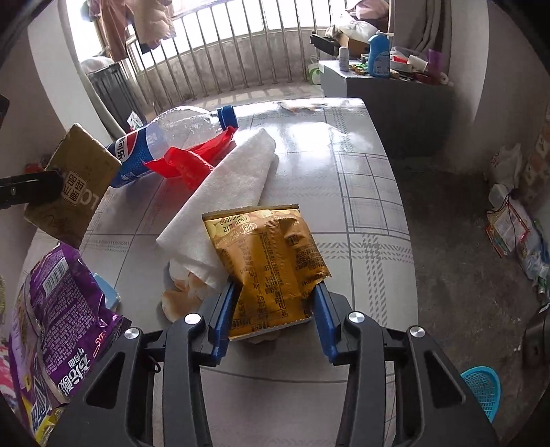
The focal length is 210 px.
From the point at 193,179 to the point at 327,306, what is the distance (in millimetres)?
140

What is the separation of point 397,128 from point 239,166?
894 mm

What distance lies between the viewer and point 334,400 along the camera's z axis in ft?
0.280

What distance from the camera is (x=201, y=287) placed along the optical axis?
0.453 feet

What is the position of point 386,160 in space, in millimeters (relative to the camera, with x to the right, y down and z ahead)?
(119, -70, 191)

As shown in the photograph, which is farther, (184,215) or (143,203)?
(143,203)

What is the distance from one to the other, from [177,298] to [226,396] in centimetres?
7.7

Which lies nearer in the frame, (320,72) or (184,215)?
(184,215)

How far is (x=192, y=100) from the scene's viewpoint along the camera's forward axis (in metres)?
1.913

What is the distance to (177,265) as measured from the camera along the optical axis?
0.152m

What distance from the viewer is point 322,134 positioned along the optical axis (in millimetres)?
221

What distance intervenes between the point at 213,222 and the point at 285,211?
45 millimetres

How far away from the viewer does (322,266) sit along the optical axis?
0.109 metres

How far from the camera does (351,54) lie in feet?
2.966

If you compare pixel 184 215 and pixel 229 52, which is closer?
pixel 184 215

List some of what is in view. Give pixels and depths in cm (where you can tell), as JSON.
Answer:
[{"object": "blue waste basket", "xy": [481, 388]}, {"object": "white paper towel", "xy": [227, 196], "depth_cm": 15.2}, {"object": "yellow snack packet", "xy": [271, 261], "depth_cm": 10.9}]

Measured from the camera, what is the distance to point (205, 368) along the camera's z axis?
0.106 meters

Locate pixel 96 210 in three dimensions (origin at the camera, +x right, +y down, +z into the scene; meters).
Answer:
(-0.255, -0.025, 0.227)
